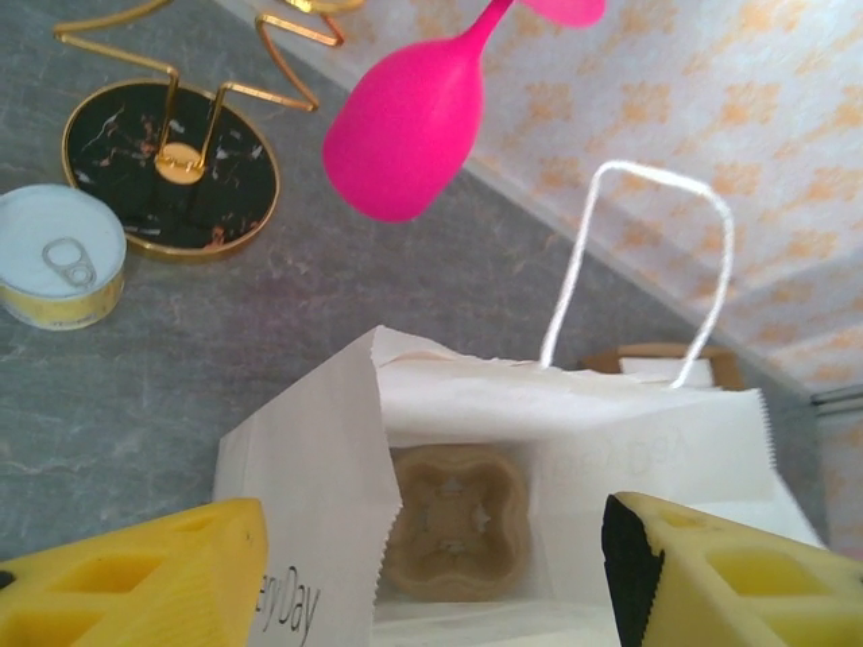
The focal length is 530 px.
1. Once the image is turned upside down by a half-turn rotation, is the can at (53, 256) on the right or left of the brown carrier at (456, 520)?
Right
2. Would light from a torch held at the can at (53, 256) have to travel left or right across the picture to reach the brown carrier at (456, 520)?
Right
